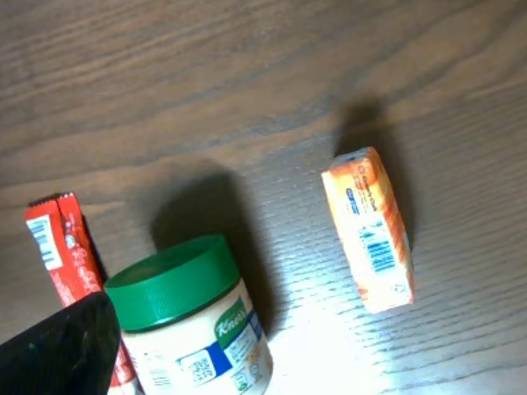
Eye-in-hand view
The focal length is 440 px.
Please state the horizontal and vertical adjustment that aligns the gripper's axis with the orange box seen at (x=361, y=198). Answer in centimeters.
Right: 1.5 cm and down: 3.0 cm.

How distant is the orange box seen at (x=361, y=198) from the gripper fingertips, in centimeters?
11.3 cm.

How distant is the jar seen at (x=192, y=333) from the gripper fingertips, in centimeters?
13.9 cm.

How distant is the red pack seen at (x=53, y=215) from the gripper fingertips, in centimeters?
24.2 cm.

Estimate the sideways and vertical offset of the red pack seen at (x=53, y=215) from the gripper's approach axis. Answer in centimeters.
Left: 17.0 cm and down: 7.1 cm.

